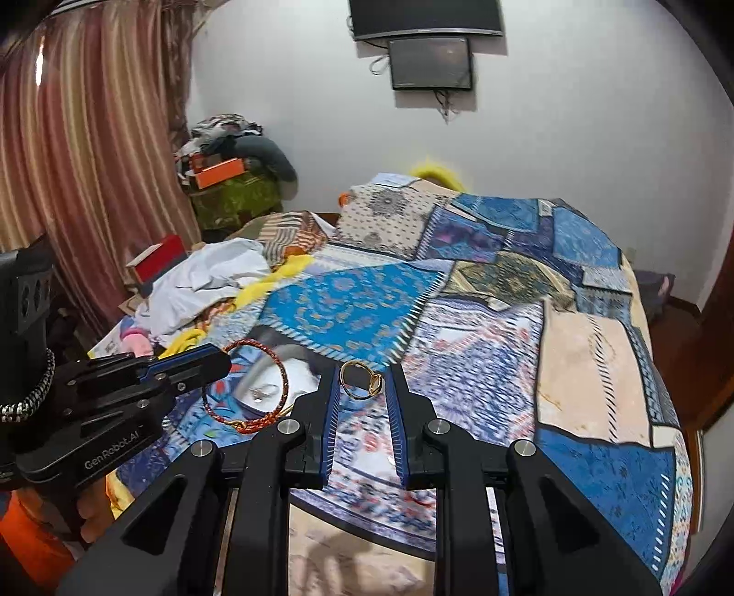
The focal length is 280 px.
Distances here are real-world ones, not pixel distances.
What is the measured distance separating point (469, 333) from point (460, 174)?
4.186ft

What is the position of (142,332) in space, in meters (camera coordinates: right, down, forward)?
(-0.612, 0.082, 0.634)

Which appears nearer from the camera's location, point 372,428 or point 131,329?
point 372,428

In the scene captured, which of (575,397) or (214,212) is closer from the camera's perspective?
(575,397)

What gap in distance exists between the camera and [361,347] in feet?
1.151

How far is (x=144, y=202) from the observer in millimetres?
1332

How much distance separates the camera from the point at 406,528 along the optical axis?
14.2 cm

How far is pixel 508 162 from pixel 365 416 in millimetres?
1426

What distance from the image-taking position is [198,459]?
0.197 feet

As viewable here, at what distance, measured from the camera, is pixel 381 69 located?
1085 millimetres

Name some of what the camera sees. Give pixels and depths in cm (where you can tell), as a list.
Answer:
- thin gold ring (360, 382)
- tin (294, 371): 30.2 cm

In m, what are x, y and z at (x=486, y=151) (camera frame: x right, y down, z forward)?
(0.644, -0.761, 1.162)

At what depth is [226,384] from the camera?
31.6 cm

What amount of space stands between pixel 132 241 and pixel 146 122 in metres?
0.802

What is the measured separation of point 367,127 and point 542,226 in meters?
1.124

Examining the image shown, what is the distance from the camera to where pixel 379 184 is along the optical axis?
2.338 feet

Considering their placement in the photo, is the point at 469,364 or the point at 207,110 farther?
the point at 207,110

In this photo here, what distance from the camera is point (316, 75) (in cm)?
121.5
